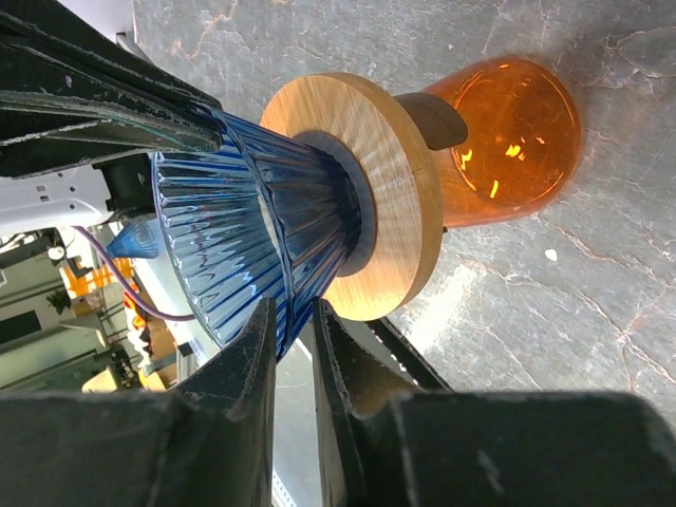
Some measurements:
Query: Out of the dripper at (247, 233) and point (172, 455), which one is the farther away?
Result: The dripper at (247, 233)
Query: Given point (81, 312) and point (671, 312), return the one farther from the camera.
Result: Point (81, 312)
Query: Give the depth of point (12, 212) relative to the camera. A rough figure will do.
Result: 400 mm
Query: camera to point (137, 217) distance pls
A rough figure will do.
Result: 509 mm
